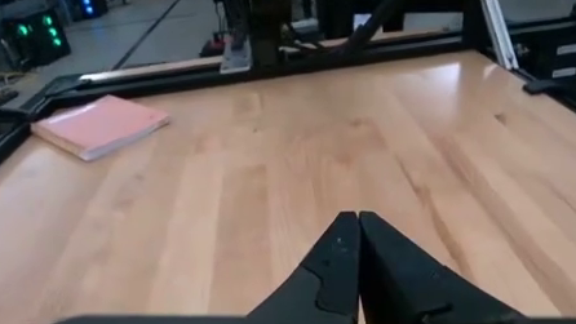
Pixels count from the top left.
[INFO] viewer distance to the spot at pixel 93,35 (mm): 5036
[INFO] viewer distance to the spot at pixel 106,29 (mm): 5229
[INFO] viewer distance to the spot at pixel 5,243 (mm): 419
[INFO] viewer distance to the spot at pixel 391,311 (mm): 69
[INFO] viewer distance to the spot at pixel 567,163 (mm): 397
